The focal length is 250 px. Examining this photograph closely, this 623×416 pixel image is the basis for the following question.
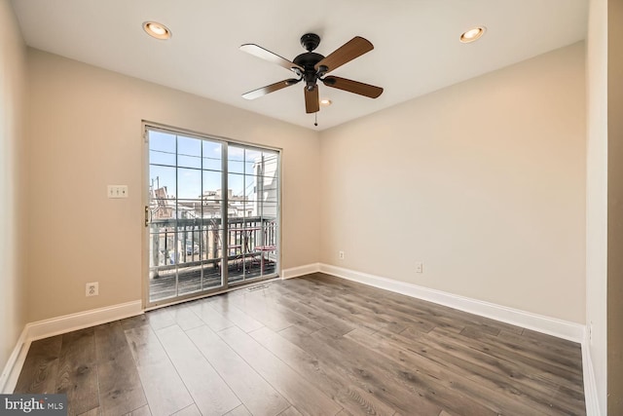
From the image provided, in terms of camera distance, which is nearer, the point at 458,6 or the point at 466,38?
the point at 458,6

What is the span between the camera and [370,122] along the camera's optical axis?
3.64m

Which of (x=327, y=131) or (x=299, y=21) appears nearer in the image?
(x=299, y=21)

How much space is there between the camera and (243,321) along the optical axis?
2.46 metres

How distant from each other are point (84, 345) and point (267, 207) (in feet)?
8.19

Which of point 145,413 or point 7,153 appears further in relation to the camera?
point 7,153

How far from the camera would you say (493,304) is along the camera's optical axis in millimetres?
2523

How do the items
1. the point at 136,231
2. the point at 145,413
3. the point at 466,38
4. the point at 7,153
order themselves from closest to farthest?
the point at 145,413, the point at 7,153, the point at 466,38, the point at 136,231

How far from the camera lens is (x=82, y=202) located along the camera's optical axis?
234 centimetres

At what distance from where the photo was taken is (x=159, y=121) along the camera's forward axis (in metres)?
2.77

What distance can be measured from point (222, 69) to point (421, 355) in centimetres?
307

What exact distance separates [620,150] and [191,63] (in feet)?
9.86

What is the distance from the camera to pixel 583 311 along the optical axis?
6.82 feet

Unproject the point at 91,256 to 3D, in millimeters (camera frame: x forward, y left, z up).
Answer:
(2385, 2101, -466)

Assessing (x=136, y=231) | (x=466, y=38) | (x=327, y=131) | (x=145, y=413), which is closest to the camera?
(x=145, y=413)

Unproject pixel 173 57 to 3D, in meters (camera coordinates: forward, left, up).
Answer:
(2.29, 1.26, 1.38)

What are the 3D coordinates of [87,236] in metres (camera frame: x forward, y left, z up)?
(2.36, 2.13, -0.27)

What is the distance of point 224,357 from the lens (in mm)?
1860

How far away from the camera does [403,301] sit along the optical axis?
2.97 metres

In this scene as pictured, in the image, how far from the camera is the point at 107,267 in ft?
8.07

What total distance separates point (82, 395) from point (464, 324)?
296cm

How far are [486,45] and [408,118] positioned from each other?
44.6 inches

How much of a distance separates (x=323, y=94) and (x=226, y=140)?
1415 mm
